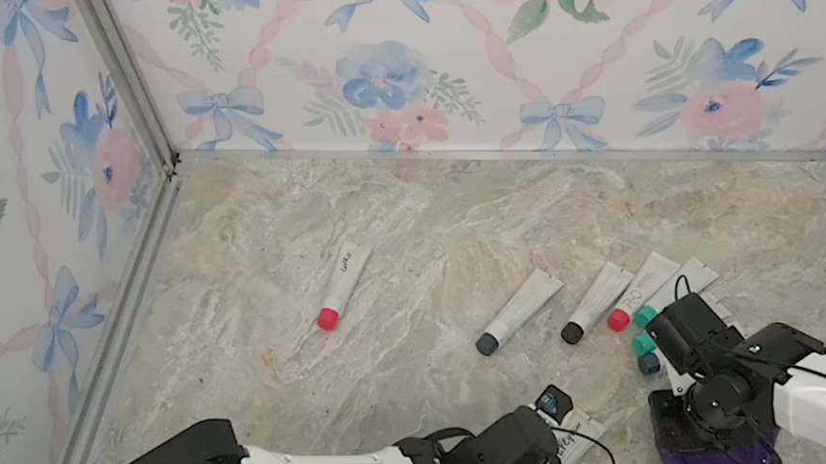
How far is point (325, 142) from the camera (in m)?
1.249
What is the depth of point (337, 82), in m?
1.155
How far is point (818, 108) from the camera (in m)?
1.198
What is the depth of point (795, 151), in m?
1.276
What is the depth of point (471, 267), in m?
1.083
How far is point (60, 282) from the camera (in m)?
0.956
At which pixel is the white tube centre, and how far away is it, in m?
(541, 286), 1.062 m
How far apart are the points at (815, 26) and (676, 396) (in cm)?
64.7
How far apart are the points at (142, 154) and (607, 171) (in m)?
0.792
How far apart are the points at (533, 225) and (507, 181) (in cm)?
10.7
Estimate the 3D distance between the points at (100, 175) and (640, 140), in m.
0.881
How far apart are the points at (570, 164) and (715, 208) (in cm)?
24.9
